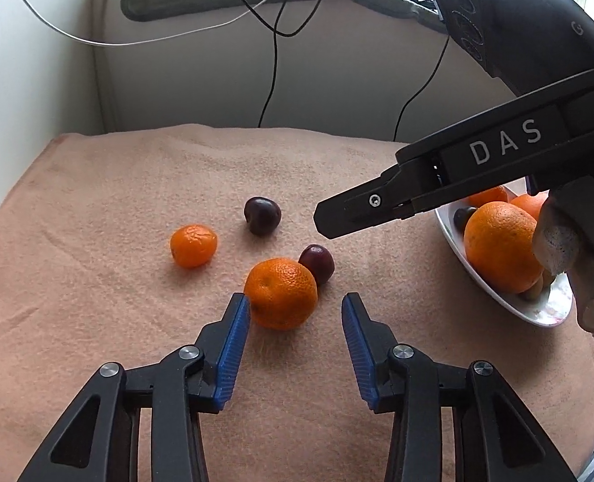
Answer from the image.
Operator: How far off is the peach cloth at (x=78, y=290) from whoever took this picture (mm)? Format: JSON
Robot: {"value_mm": 124}
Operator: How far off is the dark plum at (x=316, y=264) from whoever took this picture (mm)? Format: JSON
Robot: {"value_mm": 153}
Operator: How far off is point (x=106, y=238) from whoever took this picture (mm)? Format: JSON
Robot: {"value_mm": 152}
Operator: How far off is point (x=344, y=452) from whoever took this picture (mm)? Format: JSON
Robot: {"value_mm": 99}
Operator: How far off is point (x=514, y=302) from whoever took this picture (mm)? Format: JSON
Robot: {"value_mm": 156}
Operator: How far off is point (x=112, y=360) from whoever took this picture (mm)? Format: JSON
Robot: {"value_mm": 107}
